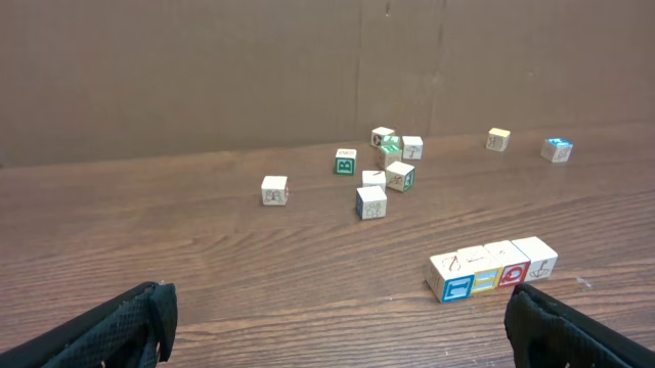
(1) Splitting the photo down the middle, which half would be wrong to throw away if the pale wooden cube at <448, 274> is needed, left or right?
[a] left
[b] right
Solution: [b]
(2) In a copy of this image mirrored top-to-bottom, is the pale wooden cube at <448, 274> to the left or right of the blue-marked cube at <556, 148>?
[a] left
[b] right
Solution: [a]
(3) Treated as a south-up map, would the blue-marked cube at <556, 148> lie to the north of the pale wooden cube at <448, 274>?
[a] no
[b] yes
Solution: [a]
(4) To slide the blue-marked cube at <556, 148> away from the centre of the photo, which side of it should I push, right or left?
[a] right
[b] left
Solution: [b]
